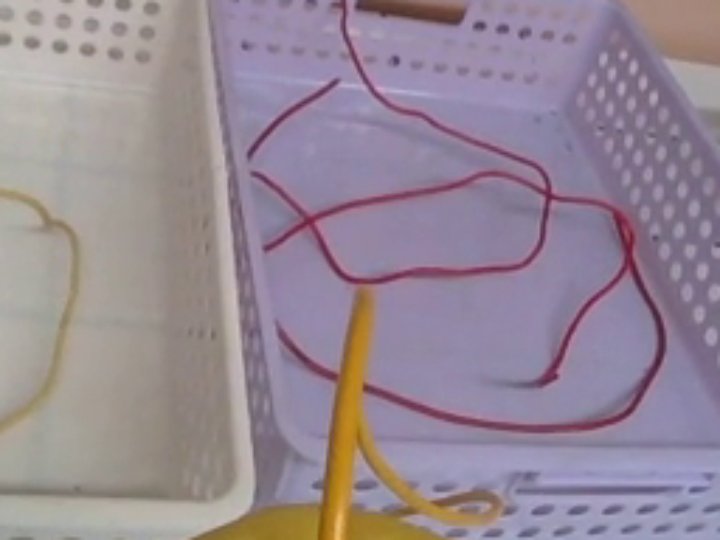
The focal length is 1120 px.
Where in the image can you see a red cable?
[532,217]

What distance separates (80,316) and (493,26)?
1.013 ft

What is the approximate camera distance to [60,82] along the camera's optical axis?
583 mm

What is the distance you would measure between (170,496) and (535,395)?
0.593ft

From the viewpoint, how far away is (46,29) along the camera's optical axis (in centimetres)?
56.8

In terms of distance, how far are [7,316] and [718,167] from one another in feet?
1.135

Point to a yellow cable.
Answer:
[74,293]

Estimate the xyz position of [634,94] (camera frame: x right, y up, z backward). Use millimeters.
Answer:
(154, 100, -629)

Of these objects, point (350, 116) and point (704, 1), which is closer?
point (350, 116)

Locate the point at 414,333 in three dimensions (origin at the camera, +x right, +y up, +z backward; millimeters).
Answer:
(25, -28, -526)

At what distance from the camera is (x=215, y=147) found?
1.504ft

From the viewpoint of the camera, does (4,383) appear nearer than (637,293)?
Yes

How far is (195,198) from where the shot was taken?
471 mm

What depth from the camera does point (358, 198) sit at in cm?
58.4

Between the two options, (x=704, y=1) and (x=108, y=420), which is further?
(x=704, y=1)

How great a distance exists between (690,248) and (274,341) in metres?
0.272

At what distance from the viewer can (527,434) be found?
502 millimetres

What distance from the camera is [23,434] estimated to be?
42.9 cm

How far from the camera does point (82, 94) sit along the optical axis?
0.584 metres
